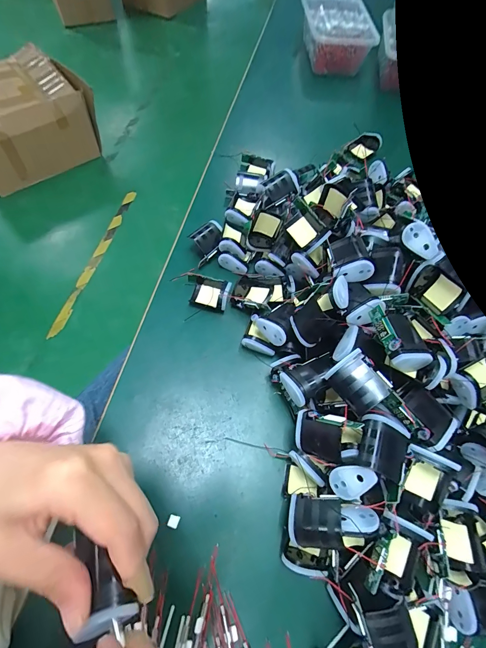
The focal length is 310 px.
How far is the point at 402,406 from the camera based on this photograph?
242 millimetres

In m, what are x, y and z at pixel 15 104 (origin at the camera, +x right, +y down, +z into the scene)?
(-0.963, -0.924, 1.330)

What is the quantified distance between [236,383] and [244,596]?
17.2cm

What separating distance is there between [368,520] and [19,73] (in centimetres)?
202.2

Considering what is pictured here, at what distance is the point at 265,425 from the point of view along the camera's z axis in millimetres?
296

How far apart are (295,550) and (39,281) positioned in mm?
1445

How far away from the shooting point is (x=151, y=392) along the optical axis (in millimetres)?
307

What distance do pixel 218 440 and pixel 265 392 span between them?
0.067m

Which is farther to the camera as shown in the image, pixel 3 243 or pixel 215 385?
pixel 3 243

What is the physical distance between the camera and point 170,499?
26.0 centimetres

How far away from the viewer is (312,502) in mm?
238

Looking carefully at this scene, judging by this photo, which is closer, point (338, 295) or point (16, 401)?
point (16, 401)

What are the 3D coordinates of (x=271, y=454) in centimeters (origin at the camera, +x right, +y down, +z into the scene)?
(2.6, 12.2, 28.5)

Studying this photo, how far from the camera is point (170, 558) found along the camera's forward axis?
240 millimetres

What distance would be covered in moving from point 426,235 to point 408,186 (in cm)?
19.9

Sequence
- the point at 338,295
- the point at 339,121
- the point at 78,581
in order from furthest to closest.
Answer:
the point at 339,121, the point at 338,295, the point at 78,581

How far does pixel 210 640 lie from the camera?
218 millimetres

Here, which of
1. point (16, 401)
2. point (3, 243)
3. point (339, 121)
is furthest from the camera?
point (3, 243)

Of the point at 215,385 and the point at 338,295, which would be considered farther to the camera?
the point at 215,385

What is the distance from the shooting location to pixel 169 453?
0.909 feet

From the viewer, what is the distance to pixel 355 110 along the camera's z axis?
1.918 feet

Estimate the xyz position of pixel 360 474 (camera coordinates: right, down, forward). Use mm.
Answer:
(83, 107, 217)
